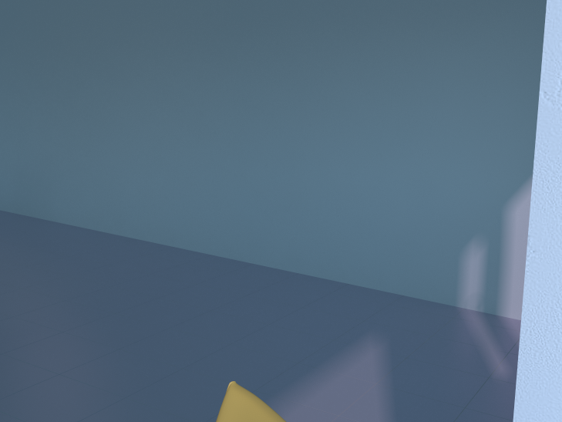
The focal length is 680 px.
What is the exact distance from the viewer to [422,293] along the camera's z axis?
4.17m

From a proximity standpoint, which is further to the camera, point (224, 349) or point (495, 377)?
point (224, 349)

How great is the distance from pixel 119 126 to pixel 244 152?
1.29 m

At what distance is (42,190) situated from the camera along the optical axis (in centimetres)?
620

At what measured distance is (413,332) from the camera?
3611mm

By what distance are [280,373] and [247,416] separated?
187 centimetres

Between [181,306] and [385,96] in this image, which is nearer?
[181,306]

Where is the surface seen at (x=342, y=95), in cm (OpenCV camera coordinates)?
(40, -74, 437)

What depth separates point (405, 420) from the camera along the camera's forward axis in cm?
265

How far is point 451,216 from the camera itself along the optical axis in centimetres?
401

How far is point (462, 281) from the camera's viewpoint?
13.2 ft

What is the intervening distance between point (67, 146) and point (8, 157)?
88cm

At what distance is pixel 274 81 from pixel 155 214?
1522 millimetres

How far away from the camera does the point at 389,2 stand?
4.20m

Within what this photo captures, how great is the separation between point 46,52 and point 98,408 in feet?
13.5

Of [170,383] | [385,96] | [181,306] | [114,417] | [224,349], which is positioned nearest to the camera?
[114,417]

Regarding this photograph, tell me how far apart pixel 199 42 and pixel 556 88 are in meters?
4.58

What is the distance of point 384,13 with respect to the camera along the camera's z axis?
4.22 m

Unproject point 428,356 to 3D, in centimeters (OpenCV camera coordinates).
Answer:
(70, 69, 329)

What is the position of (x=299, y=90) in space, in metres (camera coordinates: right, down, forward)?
(0.12, -0.80, 4.54)

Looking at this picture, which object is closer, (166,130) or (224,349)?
(224,349)

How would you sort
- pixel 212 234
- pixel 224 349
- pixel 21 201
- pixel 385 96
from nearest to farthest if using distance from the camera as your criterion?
pixel 224 349 < pixel 385 96 < pixel 212 234 < pixel 21 201

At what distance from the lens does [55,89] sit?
5926mm
